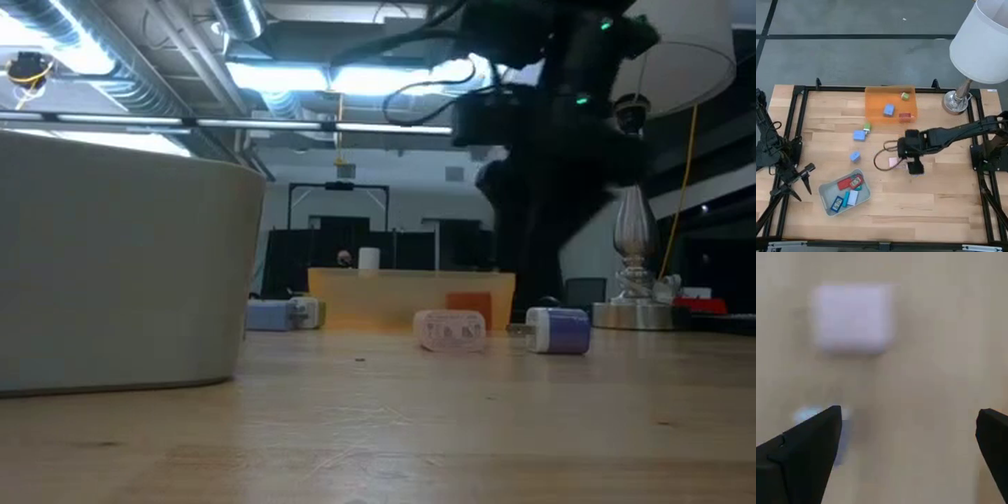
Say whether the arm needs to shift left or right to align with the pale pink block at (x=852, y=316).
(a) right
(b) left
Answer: b
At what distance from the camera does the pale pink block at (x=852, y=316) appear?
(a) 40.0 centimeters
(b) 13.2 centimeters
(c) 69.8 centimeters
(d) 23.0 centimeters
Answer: b
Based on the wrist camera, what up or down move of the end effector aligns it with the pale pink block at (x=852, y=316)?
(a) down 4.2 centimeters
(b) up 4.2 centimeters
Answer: b
